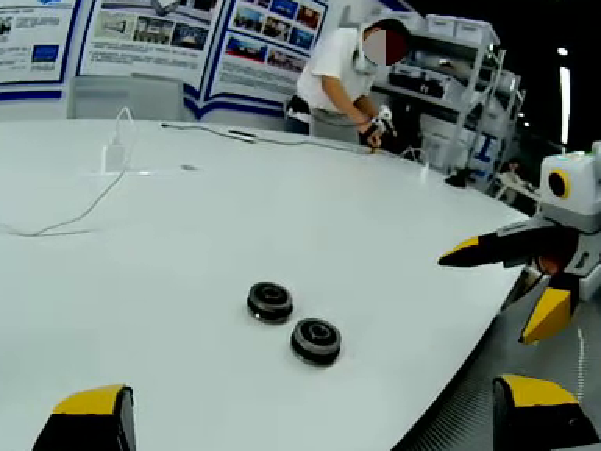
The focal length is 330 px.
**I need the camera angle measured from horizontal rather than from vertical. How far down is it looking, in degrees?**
22°

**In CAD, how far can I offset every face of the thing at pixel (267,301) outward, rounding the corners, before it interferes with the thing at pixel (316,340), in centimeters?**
2.1 centimetres

